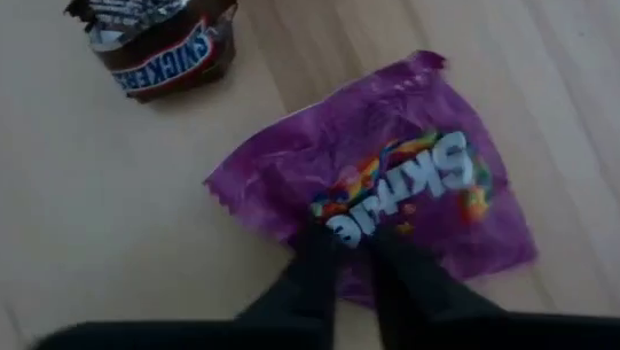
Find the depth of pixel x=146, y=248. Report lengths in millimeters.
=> ~108 millimeters.
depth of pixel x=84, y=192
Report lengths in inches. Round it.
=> ~4 inches.
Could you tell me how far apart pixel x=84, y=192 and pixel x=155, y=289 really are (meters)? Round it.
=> ~0.04 meters.
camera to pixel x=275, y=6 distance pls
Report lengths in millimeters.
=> ~116 millimeters.
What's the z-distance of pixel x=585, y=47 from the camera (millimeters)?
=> ~122 millimeters.
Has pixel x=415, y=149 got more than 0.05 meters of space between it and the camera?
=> Yes.
